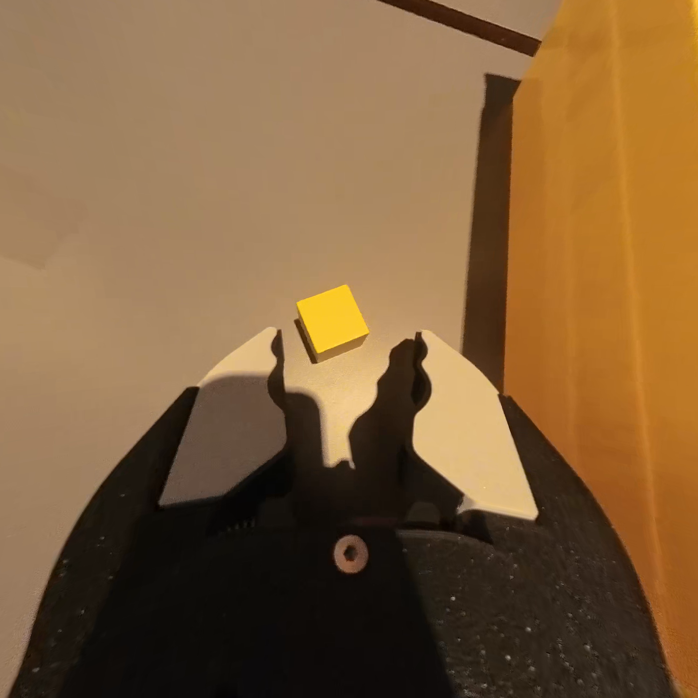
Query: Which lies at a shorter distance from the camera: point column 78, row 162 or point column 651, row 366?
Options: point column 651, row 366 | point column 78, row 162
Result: point column 651, row 366
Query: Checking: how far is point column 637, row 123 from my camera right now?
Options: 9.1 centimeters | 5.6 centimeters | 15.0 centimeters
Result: 9.1 centimeters
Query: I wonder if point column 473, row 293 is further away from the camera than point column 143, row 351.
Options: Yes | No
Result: Yes
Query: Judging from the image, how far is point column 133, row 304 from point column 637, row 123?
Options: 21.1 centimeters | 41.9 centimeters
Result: 21.1 centimeters
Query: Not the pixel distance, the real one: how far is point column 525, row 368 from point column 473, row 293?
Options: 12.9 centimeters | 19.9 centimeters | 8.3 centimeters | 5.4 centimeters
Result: 5.4 centimeters
